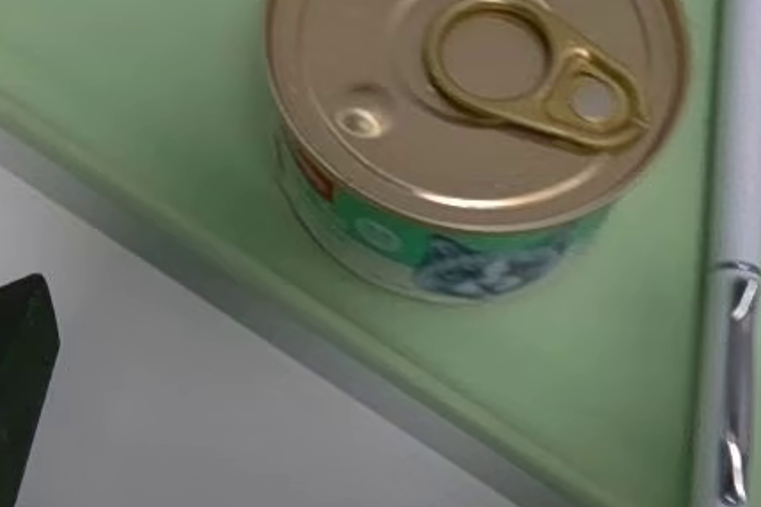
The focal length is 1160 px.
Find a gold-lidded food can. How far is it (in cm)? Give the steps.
Location: (472, 7)
Edge pixels: (270, 81), (687, 81)
Apparent size = 687 - 270 = 417 px
Real size ~ 6.4 cm
Depth = focal length * real size / apparent size = 1160 * 6.4 / 417 = 17.8 cm
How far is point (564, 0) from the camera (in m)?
0.18
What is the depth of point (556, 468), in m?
0.19
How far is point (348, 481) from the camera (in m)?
0.19
